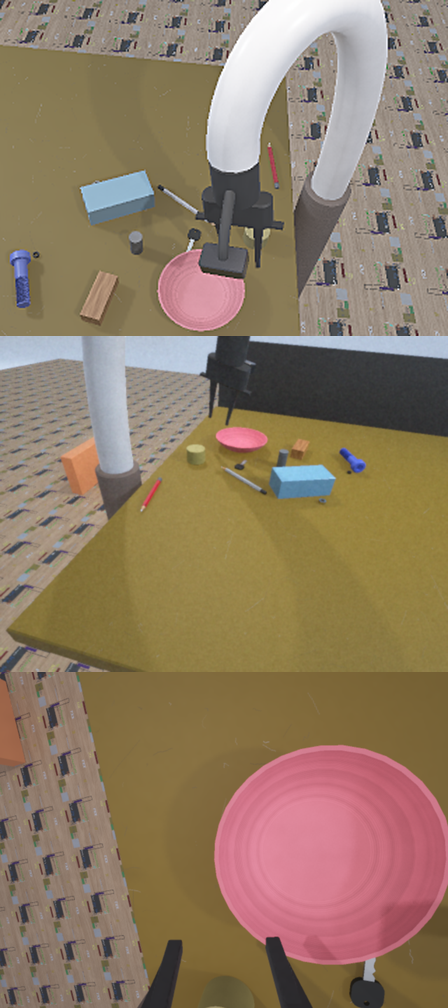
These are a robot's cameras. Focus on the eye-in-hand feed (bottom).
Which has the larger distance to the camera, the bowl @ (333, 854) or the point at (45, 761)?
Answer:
That would be the point at (45, 761).
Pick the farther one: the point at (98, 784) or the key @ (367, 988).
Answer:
The point at (98, 784) is further.
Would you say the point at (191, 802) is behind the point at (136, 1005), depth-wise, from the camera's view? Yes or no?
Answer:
No
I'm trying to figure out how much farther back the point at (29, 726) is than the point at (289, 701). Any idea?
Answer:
Roughly 86.3 cm.
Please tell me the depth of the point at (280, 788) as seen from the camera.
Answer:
I'd estimate 16.1 cm.
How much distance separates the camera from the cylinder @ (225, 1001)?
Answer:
Roughly 17.4 cm from the viewpoint.
